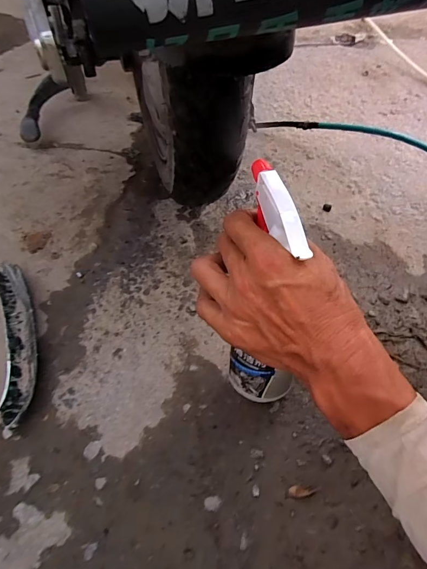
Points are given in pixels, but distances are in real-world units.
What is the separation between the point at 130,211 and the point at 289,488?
1.415 ft

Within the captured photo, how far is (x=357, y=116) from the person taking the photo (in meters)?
0.780

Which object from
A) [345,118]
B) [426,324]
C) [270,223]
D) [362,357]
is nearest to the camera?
[362,357]

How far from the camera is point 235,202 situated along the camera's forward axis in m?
0.575

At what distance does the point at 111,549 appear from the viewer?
0.979 feet

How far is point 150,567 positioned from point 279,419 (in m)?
0.169

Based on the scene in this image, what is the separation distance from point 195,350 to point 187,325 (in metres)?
0.035

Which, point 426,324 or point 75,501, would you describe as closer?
point 75,501

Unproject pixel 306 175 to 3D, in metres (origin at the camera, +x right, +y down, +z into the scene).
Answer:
(0.171, -0.200, 0.635)

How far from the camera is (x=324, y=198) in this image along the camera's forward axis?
1.956 feet

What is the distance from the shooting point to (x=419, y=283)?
0.495 metres

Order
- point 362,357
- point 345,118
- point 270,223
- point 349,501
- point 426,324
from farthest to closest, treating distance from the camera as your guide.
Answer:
point 345,118 → point 426,324 → point 349,501 → point 270,223 → point 362,357

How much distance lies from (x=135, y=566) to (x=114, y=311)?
25.1 cm

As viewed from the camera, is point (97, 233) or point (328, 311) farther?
point (97, 233)

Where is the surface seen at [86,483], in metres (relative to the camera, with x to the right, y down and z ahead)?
(-0.116, 0.181, 0.326)

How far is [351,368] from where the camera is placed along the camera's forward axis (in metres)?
0.225

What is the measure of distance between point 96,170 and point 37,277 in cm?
24.7

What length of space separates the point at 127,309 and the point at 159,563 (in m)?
0.255

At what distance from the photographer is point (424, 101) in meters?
0.813

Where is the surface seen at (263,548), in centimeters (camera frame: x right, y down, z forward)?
(4.5, 23.4, 31.2)

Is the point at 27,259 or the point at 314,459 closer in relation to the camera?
the point at 314,459

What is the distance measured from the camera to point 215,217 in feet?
1.813

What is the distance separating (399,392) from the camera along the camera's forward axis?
0.209 m
